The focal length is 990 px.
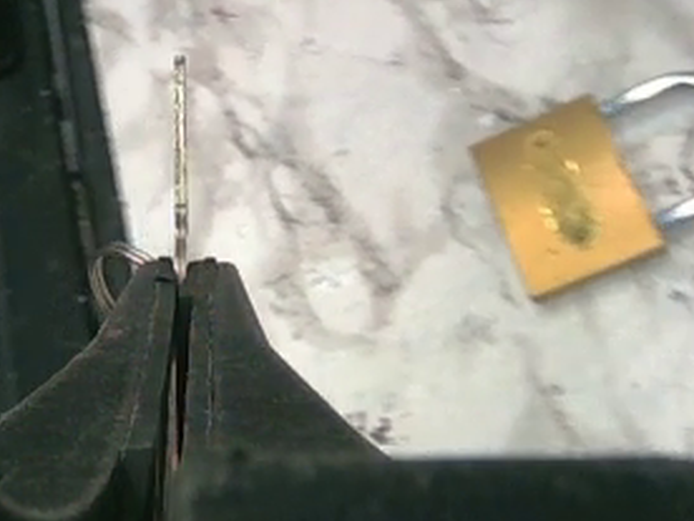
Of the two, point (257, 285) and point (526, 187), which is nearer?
point (526, 187)

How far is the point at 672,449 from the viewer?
0.352 m

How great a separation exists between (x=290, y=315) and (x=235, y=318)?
0.304 metres

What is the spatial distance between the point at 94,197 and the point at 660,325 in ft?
0.887

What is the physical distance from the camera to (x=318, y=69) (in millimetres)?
451

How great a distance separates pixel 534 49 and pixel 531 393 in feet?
0.460

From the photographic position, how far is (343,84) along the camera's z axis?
1.452 feet

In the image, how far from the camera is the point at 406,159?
42.0 cm

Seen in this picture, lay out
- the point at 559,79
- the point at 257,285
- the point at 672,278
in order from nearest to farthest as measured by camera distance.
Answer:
the point at 672,278, the point at 559,79, the point at 257,285

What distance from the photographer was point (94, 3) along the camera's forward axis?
521 millimetres

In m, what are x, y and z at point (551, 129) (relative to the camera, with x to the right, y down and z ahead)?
(0.077, -0.050, 0.382)

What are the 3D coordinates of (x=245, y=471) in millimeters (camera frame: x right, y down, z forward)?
(-4, 7, 36)

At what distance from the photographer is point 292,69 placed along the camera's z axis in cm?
45.6

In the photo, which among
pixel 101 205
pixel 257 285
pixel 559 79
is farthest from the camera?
pixel 101 205

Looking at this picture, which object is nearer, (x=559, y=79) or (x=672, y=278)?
(x=672, y=278)

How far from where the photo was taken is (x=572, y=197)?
1.215 feet

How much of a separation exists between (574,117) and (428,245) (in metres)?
0.076

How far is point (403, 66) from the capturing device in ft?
1.422

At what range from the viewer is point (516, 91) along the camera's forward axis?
40.9 centimetres

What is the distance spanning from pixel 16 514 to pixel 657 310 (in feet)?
1.135

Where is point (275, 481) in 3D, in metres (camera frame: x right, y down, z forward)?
(-0.003, 0.008, 0.035)

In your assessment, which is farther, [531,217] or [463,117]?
[463,117]

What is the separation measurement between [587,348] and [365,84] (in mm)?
150
